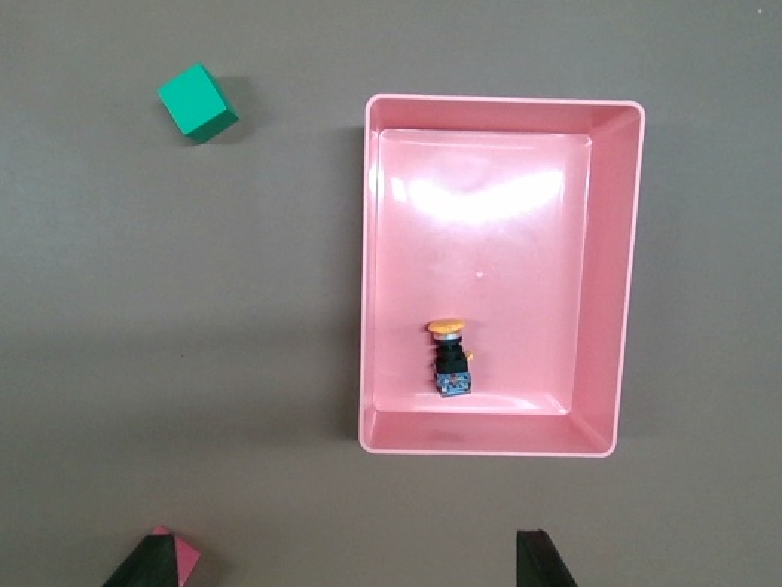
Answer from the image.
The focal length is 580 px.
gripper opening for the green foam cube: 2.1 inches
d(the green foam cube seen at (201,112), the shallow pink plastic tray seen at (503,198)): 12.1 inches
